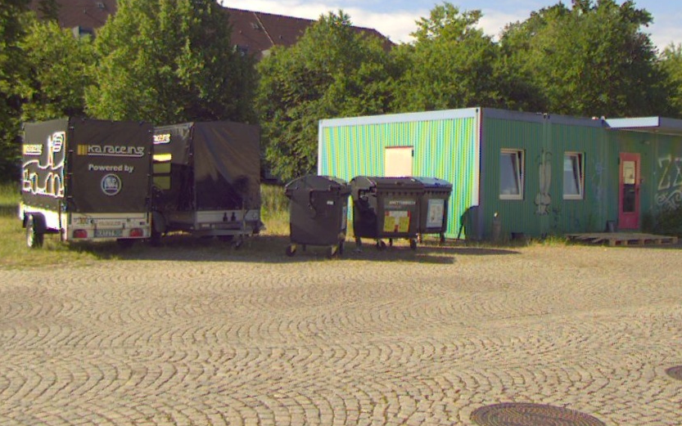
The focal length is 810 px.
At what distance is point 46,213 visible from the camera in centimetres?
1428

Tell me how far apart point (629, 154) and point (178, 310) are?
57.2 ft

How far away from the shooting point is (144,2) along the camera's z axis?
43.2m

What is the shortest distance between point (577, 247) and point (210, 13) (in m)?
29.4

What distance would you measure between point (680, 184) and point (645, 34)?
39.0 meters

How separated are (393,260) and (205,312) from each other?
546 centimetres

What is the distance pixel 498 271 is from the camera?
508 inches

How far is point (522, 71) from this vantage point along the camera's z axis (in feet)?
155

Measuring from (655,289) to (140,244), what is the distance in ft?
29.3

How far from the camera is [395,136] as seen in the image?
20.8m

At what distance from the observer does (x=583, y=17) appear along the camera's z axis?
55266 millimetres

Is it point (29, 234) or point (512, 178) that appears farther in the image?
point (512, 178)

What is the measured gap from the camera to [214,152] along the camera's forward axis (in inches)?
613

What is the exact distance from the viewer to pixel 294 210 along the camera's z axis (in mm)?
14427

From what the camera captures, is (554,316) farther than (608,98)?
No

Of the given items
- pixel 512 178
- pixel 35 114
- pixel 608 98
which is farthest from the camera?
pixel 608 98

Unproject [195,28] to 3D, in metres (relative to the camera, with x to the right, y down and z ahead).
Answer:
(-7.70, -9.34, 41.64)

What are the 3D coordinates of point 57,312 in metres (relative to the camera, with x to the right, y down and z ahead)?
(-2.92, 0.99, 8.18)

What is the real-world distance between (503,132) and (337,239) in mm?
6078

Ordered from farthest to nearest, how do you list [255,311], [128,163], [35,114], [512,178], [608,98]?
1. [608,98]
2. [35,114]
3. [512,178]
4. [128,163]
5. [255,311]

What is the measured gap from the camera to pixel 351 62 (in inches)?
2656

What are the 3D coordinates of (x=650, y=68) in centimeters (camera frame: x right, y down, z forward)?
(2222, -1009, 5937)

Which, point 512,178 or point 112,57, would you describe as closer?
point 512,178
